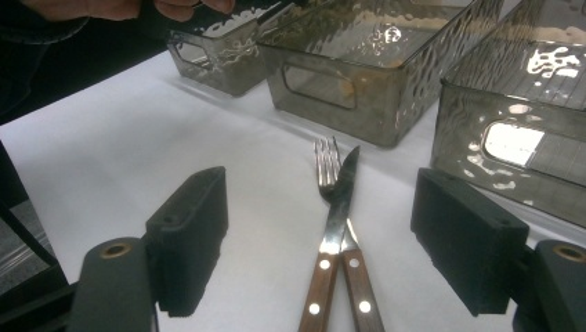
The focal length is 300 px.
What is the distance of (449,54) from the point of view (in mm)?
274

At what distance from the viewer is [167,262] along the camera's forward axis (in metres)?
0.067

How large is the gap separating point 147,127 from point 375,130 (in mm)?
269

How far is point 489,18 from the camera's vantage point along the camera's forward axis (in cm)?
32.6

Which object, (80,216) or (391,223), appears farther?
(80,216)

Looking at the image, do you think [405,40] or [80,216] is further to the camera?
[405,40]

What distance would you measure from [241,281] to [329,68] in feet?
0.577

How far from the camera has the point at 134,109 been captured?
0.402 meters

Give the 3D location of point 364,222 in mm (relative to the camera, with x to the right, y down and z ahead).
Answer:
(51, 40, 214)

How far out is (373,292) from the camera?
0.178 m

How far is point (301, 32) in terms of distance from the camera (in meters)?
0.336

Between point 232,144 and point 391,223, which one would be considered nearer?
point 391,223

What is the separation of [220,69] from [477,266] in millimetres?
345

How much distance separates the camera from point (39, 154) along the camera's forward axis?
361mm

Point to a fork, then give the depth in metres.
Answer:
(328, 162), 0.265 metres

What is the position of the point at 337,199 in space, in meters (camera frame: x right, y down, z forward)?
(0.034, 0.025, 0.223)

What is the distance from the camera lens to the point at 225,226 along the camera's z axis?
9.9 centimetres

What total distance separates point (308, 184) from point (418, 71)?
0.124 metres
